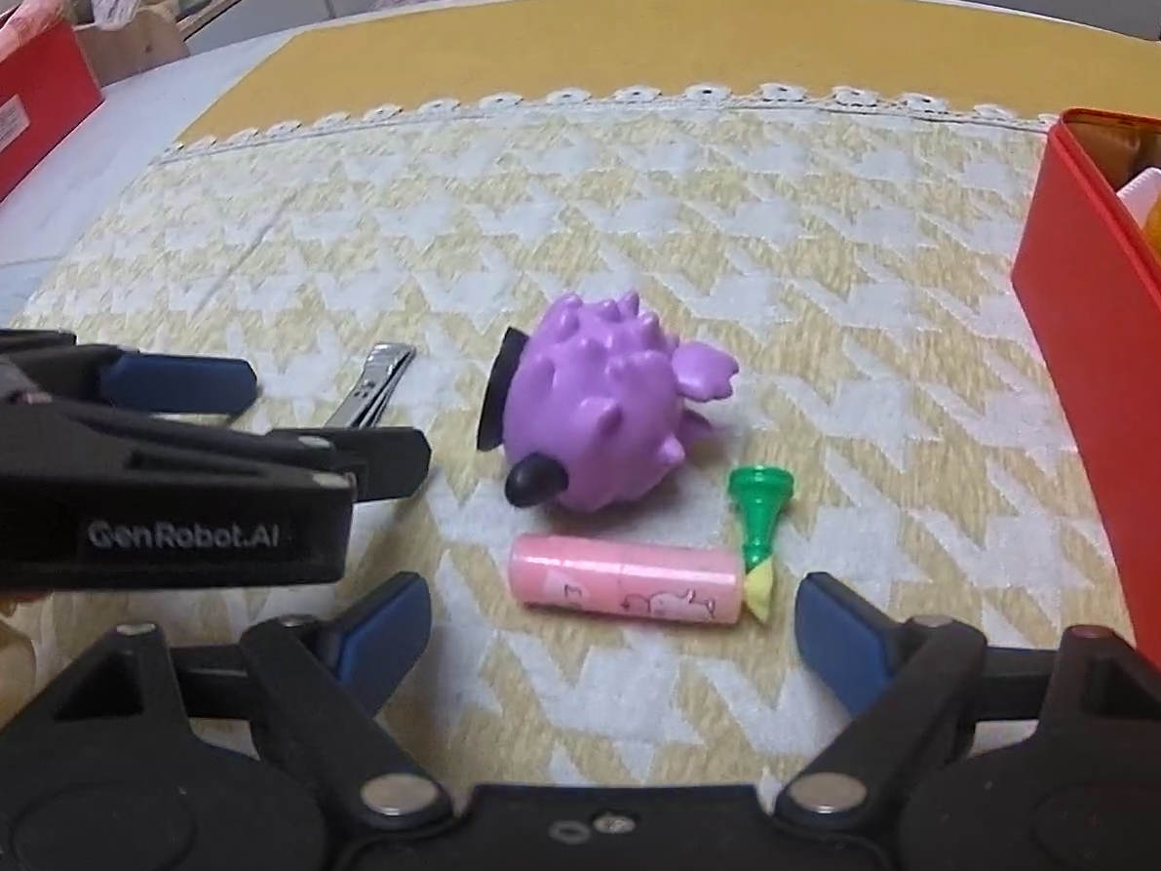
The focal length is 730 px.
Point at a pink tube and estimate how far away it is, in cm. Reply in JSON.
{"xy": [623, 579], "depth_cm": 15.7}
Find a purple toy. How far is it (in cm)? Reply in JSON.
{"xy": [585, 399], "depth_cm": 15.6}
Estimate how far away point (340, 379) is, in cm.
23.1
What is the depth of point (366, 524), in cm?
19.3
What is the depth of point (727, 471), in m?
0.190
